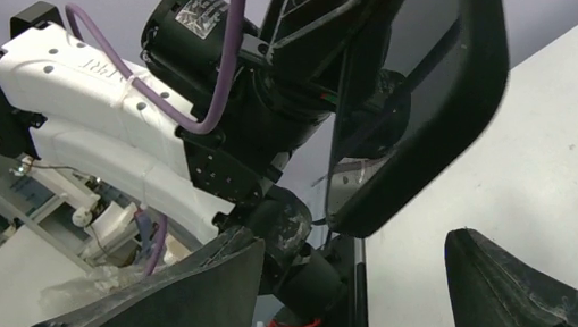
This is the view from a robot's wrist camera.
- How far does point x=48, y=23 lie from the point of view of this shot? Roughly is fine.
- Around 44 cm
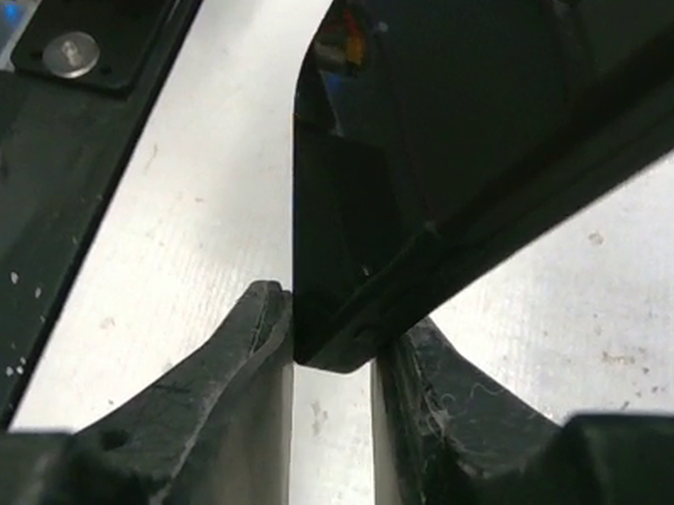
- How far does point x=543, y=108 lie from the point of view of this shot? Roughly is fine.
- Around 7 cm
